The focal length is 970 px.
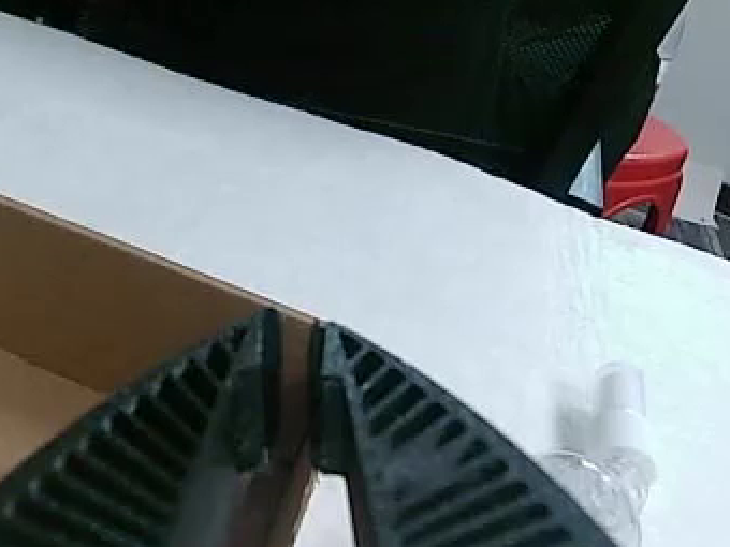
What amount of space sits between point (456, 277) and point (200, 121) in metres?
0.155

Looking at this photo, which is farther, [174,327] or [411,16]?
[411,16]

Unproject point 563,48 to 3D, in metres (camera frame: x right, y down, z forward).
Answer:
(0.130, -0.148, 0.631)

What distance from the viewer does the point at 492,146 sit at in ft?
2.292

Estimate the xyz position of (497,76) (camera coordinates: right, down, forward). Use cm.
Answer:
(9.1, -13.5, 65.8)

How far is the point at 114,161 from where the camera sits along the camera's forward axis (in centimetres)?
43.8

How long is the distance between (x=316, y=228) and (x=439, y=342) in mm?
81

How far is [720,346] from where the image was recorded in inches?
18.11

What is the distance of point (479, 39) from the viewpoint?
0.638 meters

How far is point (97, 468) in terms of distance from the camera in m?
0.104

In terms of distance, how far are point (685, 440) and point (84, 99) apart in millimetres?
318

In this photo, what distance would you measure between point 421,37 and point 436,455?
55.8cm

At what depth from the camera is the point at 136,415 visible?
115mm

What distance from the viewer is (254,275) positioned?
0.401 metres

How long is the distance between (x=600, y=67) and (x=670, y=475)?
0.344 metres

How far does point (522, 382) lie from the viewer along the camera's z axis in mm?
398

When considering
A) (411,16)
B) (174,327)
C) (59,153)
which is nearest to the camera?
(174,327)

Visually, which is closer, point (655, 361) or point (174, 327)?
point (174, 327)

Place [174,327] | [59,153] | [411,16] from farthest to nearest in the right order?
[411,16] > [59,153] > [174,327]

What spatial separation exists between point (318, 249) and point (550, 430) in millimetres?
125

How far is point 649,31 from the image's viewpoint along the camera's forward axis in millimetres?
618

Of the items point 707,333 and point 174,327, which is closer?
point 174,327

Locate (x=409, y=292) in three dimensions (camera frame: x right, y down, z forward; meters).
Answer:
(0.019, 0.008, 0.422)
